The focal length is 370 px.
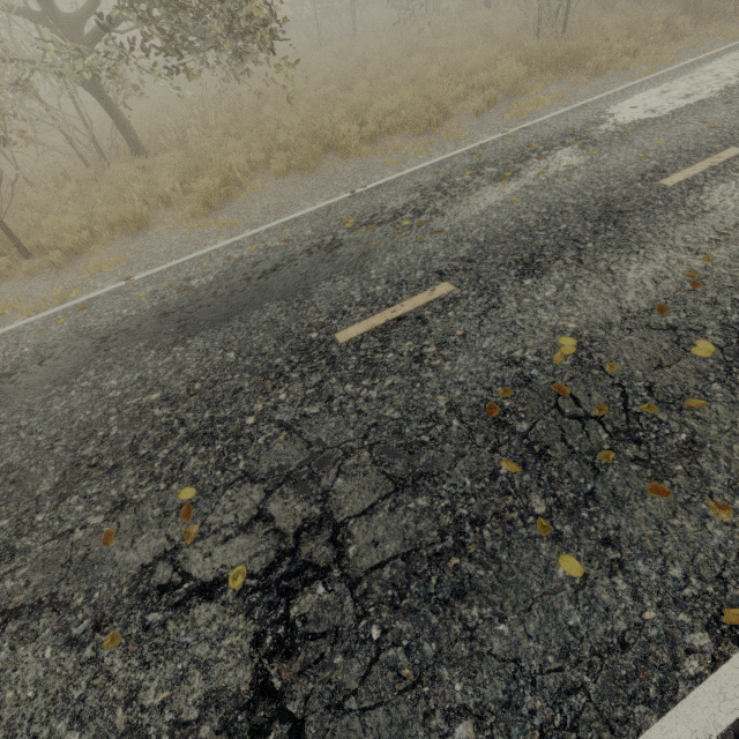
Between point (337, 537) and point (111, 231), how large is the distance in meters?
8.41

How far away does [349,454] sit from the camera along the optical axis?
10.2 feet

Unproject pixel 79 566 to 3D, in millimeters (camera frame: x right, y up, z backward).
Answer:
(-2246, -1522, -2857)

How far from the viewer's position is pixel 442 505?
2.73 m

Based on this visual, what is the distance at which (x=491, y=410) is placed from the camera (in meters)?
3.16

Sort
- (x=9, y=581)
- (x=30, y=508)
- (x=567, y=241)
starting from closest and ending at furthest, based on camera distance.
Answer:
(x=9, y=581)
(x=30, y=508)
(x=567, y=241)

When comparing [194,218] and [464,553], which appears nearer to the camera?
[464,553]

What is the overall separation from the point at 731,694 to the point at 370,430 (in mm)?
2573

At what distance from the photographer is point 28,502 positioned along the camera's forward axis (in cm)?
332

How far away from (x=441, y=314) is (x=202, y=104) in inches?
578

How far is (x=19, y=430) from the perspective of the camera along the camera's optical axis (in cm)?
398

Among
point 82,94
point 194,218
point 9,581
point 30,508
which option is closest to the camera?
point 9,581

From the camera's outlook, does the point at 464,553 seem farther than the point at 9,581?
No

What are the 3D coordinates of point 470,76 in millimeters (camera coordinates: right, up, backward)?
(3012, 8726, -11016)

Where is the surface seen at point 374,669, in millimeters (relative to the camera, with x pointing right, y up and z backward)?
(31, -1779, -2193)

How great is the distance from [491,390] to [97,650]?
11.4 ft

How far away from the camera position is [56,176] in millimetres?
10039

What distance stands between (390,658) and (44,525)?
10.0 feet

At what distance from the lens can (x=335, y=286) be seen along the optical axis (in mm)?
4754

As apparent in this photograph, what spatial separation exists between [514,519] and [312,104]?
13.8m

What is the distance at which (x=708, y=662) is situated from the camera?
6.61 ft

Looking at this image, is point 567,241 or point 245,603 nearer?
point 245,603

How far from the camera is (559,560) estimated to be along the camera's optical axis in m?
2.39
